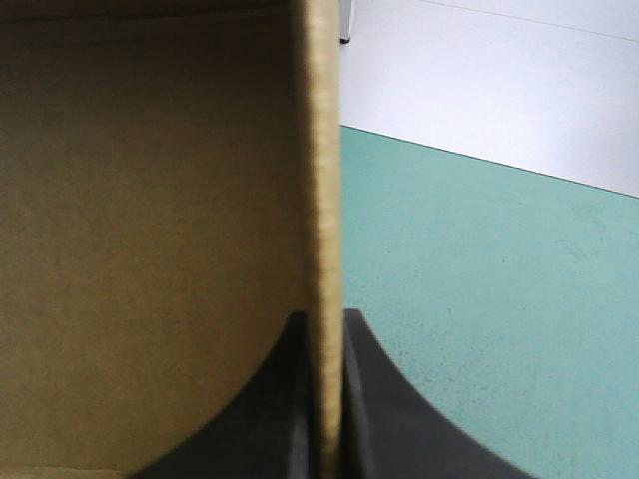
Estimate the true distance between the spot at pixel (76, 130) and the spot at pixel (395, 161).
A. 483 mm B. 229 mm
A
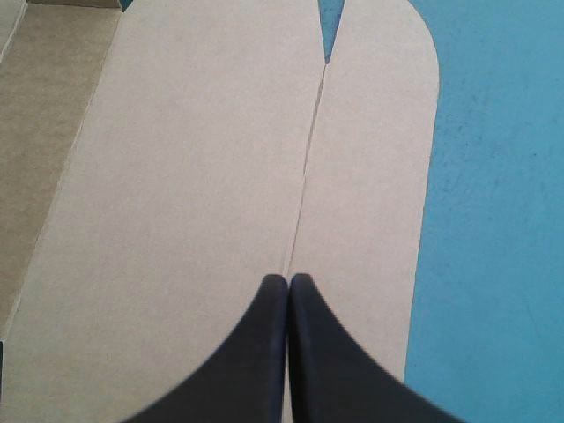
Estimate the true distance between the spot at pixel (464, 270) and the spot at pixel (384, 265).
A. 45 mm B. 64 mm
B
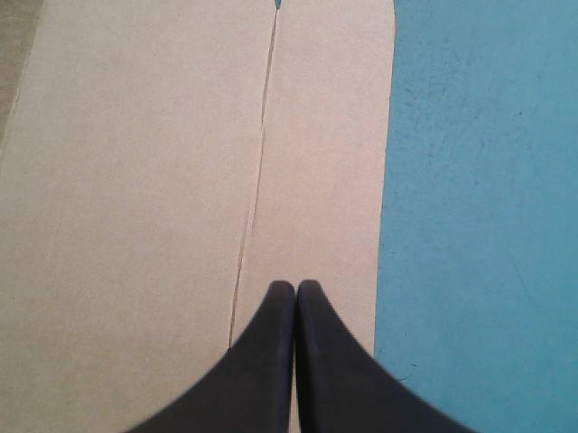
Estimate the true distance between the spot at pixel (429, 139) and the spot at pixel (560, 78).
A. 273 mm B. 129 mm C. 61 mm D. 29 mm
B
